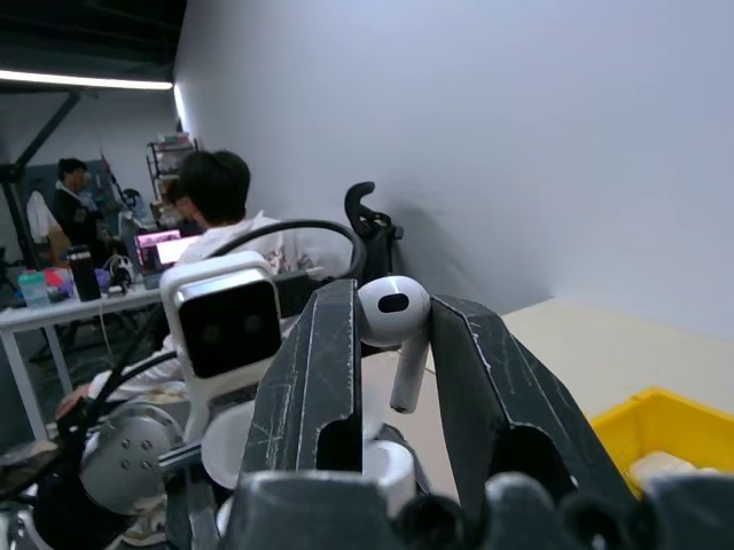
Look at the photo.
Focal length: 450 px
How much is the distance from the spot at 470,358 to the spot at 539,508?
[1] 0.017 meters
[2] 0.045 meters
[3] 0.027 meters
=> 3
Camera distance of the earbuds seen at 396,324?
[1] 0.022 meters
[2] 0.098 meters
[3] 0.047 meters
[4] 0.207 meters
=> 2
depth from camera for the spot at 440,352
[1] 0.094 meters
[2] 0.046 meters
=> 1
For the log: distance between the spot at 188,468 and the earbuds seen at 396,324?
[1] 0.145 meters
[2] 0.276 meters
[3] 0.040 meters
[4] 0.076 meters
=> 1
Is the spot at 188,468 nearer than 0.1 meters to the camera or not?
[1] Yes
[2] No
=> 2
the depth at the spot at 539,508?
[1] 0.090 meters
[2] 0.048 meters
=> 2
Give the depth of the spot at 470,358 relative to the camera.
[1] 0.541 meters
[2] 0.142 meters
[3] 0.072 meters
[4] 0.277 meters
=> 3
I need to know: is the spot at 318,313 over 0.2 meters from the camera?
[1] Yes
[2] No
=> 2
